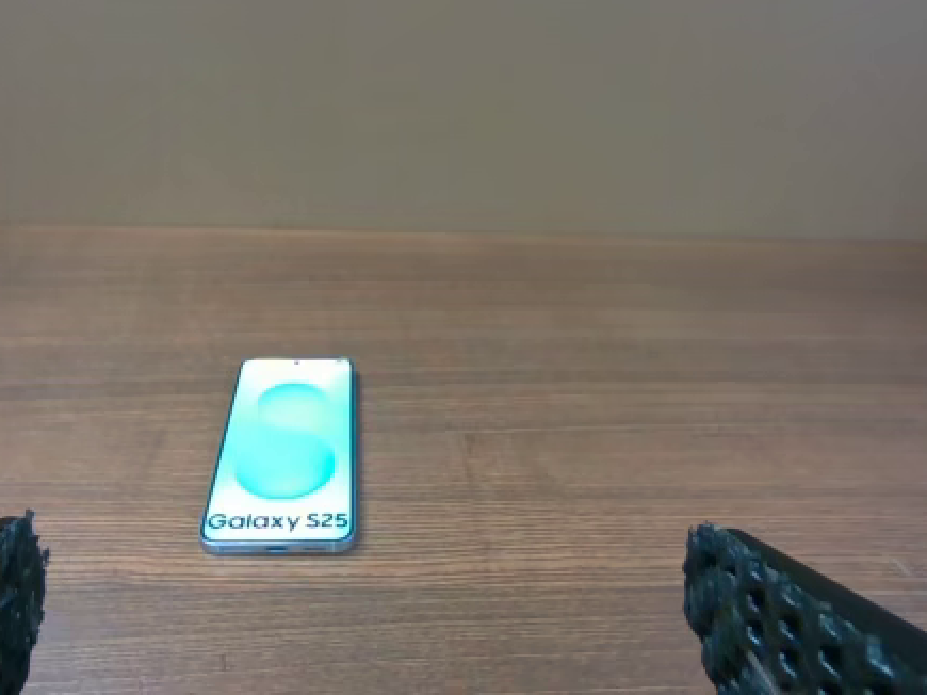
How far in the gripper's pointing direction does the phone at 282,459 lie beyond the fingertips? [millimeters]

209 millimeters.

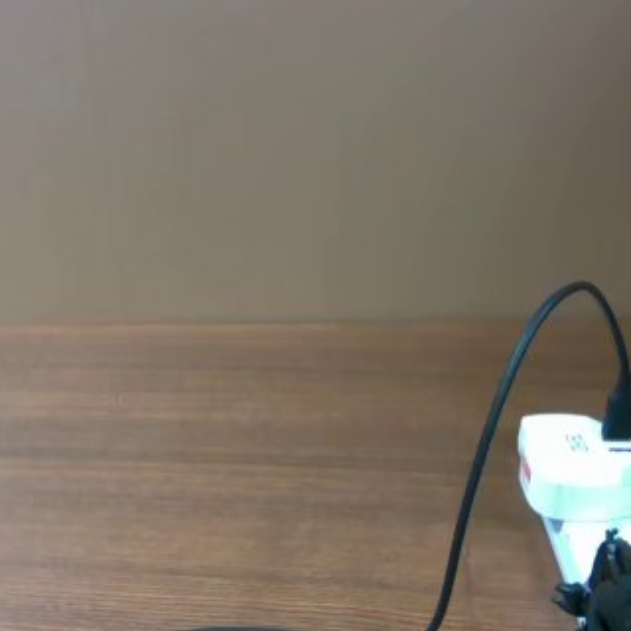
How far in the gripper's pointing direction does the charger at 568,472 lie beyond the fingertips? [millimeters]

195 millimeters.

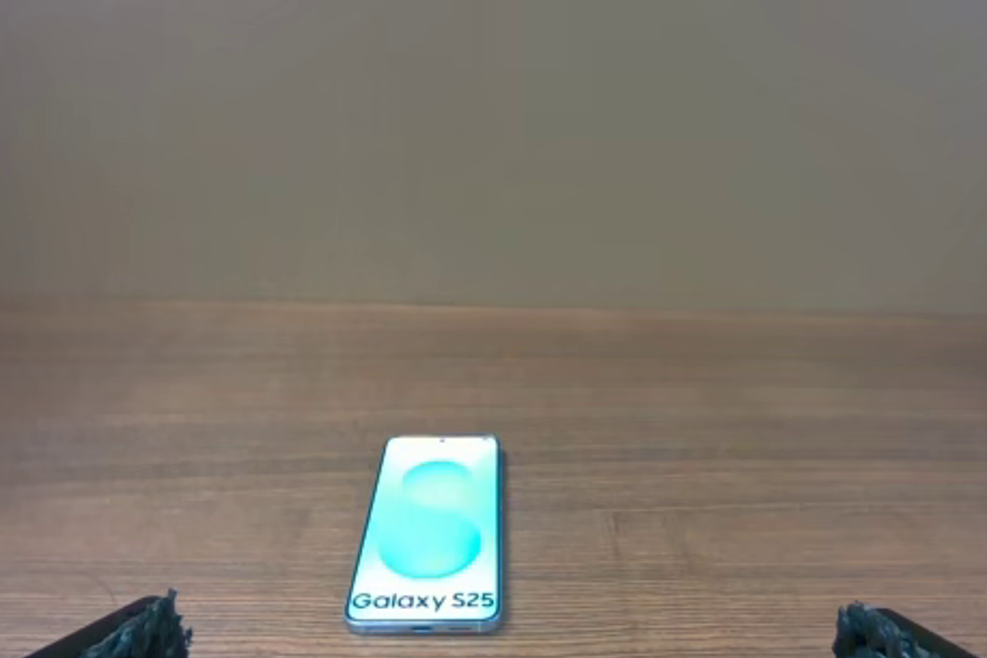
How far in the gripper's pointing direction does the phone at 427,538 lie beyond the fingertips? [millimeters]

209 millimeters.

